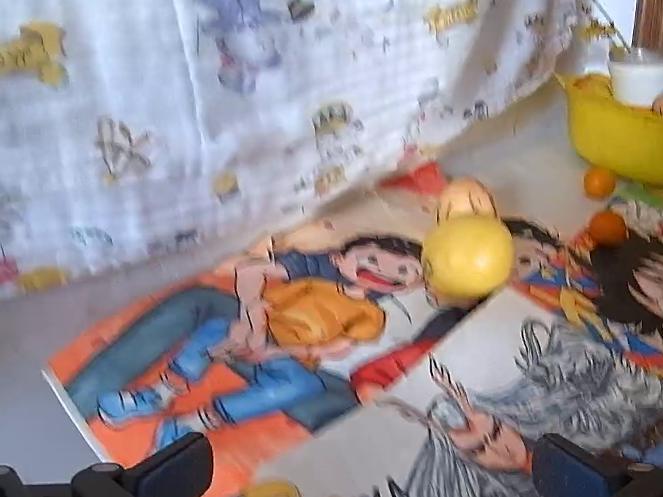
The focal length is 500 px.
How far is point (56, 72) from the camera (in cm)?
16.9
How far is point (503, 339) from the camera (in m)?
0.280
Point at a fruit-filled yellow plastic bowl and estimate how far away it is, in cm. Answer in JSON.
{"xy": [644, 147], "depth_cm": 46.3}
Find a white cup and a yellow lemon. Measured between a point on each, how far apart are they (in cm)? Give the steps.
White cup: at (644, 74), depth ≈ 44.0 cm
Yellow lemon: at (467, 257), depth ≈ 29.6 cm
Offset in the image plane ≈ 33.0 cm
Depth offset = 44.0 − 29.6 = 14.4 cm
Straight-line distance = √(offset in the image plane² + depth offset²) = √(33.0² + 14.4²) = 36.0 cm
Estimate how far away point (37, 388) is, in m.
0.243
